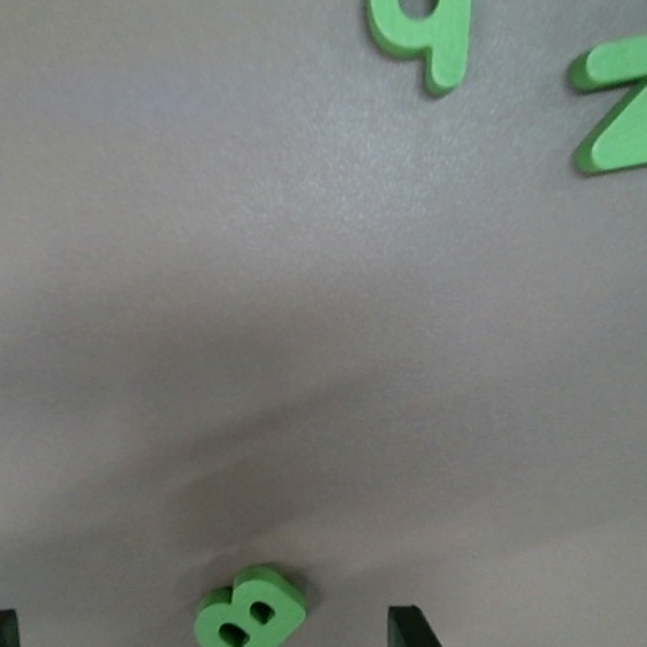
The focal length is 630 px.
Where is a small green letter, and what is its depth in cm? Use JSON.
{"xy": [245, 621], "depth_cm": 19.2}
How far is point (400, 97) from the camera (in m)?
0.161
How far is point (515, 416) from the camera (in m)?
0.178
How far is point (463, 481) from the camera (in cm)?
18.3
